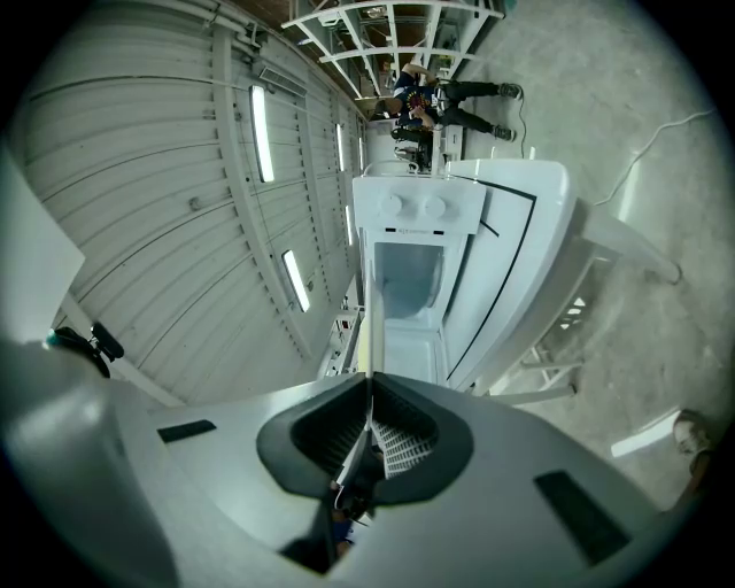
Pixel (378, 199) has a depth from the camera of 0.28 m.
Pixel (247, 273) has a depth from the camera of 2.06 m.
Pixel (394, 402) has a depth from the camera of 0.08 m.
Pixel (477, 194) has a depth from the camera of 0.25 m.
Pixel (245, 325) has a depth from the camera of 2.07 m.
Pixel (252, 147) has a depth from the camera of 1.62 m.
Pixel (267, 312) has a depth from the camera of 2.53 m.
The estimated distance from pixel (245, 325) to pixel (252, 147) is 2.41 m.
